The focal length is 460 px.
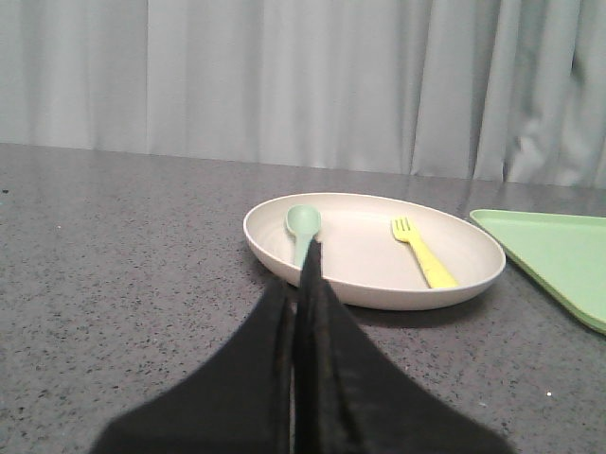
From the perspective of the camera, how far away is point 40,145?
0.746m

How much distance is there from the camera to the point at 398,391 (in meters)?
0.071

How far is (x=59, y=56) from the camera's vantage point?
0.705 meters

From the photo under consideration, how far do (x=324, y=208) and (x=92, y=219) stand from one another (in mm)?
235

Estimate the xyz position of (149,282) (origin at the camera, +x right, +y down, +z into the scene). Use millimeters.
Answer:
(-116, 57, 350)

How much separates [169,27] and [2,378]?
582 mm

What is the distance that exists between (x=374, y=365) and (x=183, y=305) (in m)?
0.266

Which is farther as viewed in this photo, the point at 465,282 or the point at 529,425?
the point at 465,282

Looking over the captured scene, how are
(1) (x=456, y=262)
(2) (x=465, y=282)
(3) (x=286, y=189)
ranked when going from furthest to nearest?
(3) (x=286, y=189) > (1) (x=456, y=262) > (2) (x=465, y=282)

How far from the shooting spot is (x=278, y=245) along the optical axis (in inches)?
16.69

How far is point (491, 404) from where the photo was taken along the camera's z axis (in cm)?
25.3

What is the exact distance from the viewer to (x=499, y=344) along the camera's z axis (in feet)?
1.019

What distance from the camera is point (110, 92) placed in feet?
2.369

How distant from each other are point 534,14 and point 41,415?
0.804 metres

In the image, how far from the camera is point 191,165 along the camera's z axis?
2.318 ft

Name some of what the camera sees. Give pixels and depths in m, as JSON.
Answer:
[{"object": "green-grey spoon", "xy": [303, 225], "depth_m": 0.447}]

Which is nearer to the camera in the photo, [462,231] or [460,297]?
[460,297]

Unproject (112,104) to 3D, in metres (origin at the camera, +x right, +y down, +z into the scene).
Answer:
(-0.299, -0.158, 0.728)
